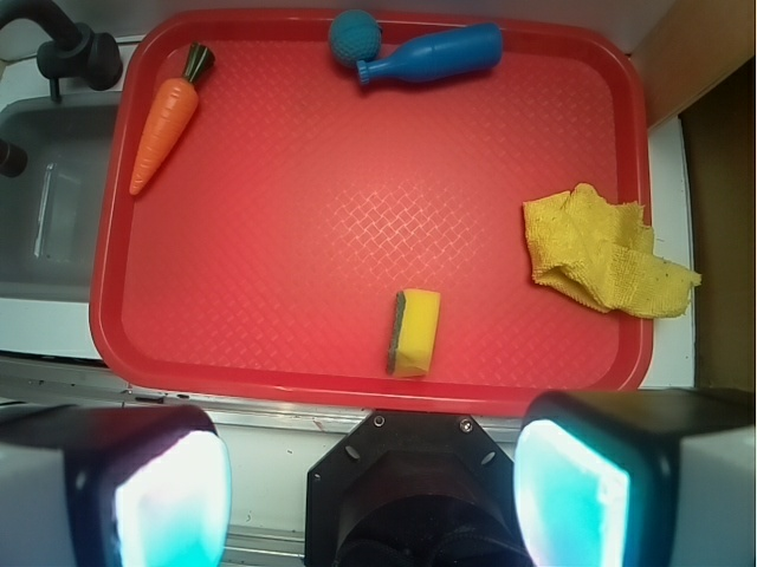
the sponge located at (416, 332) measured width: 3 cm
the yellow cloth located at (606, 254)–the red tray located at (296, 236) distance: 24 cm
